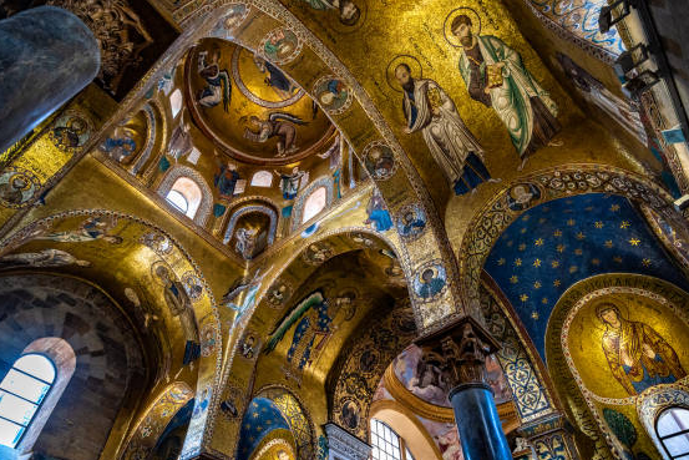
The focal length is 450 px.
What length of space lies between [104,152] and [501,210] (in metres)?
7.12

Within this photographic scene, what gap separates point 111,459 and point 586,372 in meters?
9.27

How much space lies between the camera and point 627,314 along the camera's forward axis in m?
7.84

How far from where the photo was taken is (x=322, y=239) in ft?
28.7

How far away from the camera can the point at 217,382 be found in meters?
8.18

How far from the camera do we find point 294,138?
37.9 feet

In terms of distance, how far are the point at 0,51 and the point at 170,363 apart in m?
8.70

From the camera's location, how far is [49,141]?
17.0 ft

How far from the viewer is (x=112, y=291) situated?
10.2 m

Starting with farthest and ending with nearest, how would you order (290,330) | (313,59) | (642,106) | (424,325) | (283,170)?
1. (283,170)
2. (290,330)
3. (313,59)
4. (424,325)
5. (642,106)

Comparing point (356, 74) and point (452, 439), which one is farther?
point (452, 439)

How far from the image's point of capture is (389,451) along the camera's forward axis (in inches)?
486

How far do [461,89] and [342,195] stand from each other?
10.9ft

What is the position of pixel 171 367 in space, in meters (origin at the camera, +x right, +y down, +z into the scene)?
(-3.80, 3.01, 9.82)

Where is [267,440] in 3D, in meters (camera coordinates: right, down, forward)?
(-1.66, 4.51, 9.62)

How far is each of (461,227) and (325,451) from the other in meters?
5.18

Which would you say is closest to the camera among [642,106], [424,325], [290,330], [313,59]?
[642,106]

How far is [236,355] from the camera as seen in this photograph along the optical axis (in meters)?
8.40

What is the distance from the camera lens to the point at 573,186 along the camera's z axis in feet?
21.9

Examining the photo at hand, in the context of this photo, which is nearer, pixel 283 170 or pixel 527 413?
pixel 527 413

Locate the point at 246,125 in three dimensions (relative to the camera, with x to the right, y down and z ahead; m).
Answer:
(-2.50, -2.66, 11.46)

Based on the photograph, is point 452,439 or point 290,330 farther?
point 452,439

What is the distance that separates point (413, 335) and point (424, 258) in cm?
435
